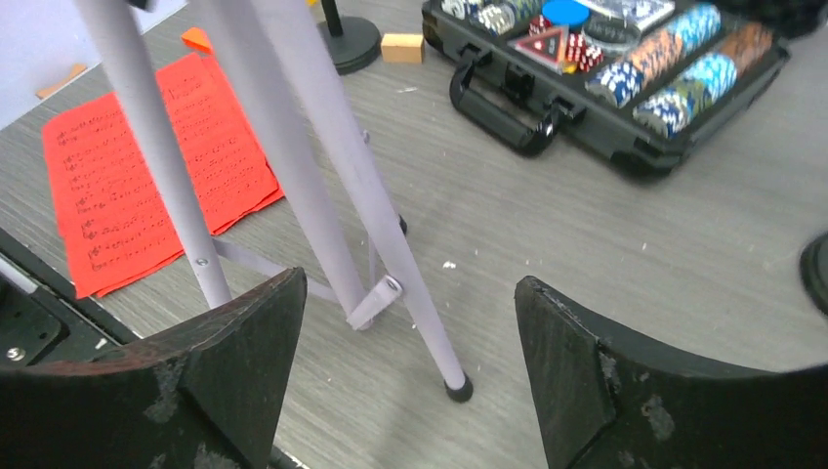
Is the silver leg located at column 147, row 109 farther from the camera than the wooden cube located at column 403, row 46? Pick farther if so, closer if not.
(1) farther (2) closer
(2) closer
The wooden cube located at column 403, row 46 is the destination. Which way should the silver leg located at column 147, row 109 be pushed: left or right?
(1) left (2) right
(2) right
